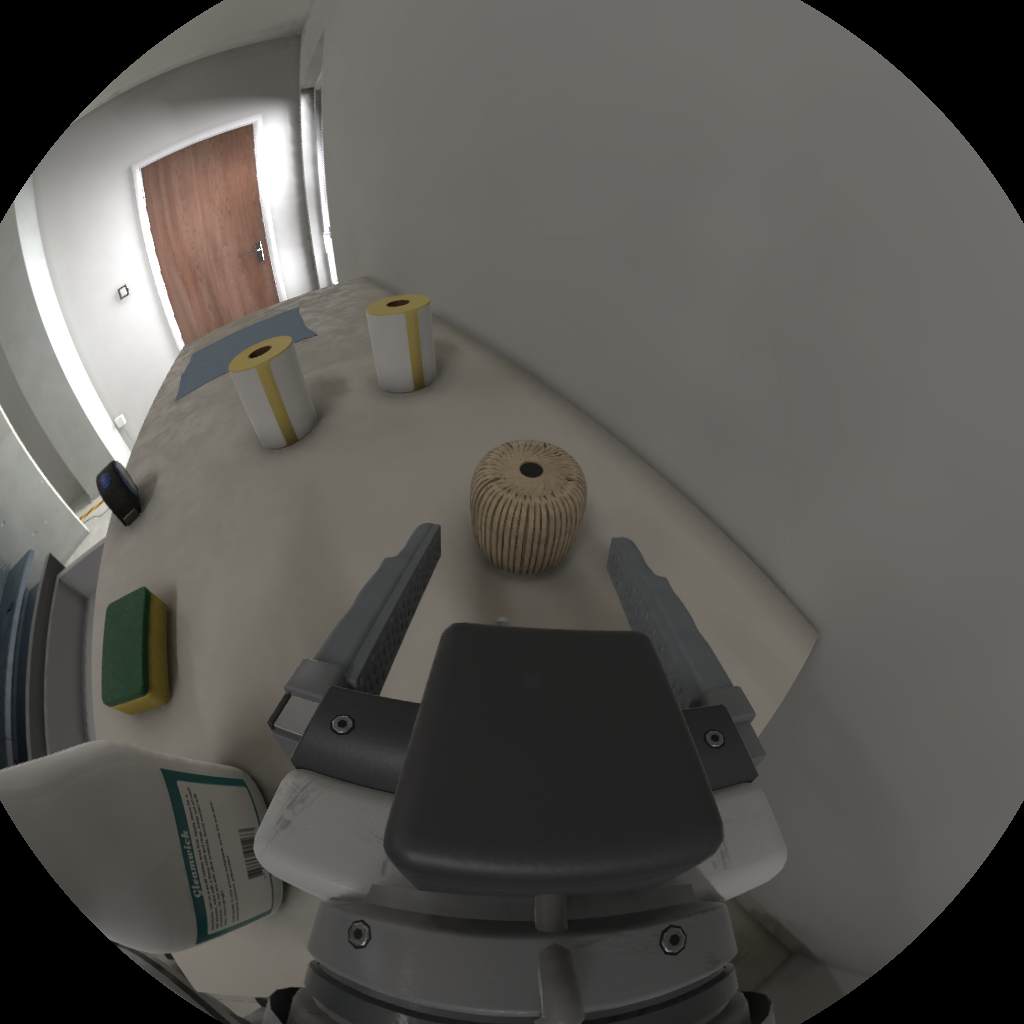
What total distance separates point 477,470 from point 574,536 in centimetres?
7.4

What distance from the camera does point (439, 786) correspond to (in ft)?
0.081

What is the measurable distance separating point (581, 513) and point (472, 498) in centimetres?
6.7

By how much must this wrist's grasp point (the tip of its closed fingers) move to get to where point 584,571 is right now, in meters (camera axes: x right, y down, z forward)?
(0.046, 0.026, 0.082)

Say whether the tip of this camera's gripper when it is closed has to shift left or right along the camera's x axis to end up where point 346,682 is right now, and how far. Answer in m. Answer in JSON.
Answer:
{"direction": "left", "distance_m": 0.046}

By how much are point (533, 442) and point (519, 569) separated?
8.3 cm

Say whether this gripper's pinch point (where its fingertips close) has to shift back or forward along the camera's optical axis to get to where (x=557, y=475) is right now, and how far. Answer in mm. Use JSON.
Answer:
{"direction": "forward", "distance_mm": 40}

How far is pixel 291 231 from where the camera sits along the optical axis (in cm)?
151.6

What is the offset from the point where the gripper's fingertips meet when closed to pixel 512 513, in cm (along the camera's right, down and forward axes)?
(-0.6, -1.6, 2.7)

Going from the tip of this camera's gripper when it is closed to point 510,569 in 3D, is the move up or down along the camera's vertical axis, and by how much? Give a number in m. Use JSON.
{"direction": "down", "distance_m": 0.021}

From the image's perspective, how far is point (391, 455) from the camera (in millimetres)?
319

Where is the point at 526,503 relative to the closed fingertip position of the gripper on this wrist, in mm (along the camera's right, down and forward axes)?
(1, -21, 26)

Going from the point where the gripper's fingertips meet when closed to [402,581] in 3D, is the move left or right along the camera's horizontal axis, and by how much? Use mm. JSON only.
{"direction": "left", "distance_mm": 44}

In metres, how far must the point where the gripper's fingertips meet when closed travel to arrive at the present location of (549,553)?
0.053

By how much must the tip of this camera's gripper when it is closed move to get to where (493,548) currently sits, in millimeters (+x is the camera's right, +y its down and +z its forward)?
(-18, 6, 53)

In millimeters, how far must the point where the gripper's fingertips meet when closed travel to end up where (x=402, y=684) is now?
117

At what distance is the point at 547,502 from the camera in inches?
7.68

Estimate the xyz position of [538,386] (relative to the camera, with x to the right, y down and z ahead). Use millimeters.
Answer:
(32, -151, 409)

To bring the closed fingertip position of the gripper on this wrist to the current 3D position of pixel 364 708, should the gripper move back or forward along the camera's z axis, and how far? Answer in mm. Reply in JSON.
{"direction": "back", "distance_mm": 114}

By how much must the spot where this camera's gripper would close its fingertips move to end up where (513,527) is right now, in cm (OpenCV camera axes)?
(-0.6, -0.8, 3.0)
